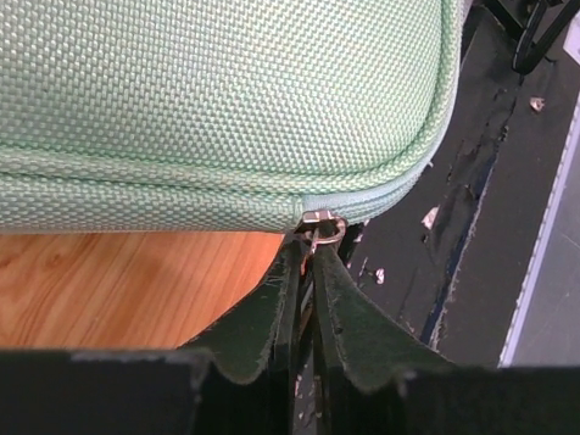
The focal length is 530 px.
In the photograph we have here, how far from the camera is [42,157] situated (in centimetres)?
9.5

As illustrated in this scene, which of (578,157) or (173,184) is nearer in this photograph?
(173,184)

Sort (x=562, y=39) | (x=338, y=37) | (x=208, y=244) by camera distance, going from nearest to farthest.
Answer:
(x=338, y=37)
(x=208, y=244)
(x=562, y=39)

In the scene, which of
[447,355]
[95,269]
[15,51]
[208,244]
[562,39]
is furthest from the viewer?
[562,39]

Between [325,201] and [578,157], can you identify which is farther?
[578,157]

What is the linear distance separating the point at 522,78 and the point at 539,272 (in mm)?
115

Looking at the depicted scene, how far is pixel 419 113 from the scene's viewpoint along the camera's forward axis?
13.1 centimetres

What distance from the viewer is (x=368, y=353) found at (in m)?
0.077

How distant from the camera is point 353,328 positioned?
88 mm

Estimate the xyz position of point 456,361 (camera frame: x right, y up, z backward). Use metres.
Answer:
(0.086, -0.074, -0.270)

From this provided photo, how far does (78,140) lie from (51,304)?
0.322 ft

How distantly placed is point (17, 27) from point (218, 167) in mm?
44

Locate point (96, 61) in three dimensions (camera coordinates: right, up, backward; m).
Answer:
(-0.036, 0.029, -0.098)

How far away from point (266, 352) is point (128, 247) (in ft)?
0.410

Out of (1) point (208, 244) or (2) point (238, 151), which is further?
(1) point (208, 244)

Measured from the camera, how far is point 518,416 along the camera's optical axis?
0.106 feet

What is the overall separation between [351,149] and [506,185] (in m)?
0.201

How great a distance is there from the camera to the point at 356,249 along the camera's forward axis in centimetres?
24.2

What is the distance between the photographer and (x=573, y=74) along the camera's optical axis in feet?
1.073

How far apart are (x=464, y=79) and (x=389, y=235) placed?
10.0 centimetres

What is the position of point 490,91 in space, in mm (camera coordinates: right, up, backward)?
(113, 70, -288)

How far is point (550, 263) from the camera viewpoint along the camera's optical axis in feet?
1.032

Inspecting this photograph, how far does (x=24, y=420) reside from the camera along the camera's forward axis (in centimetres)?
3.3
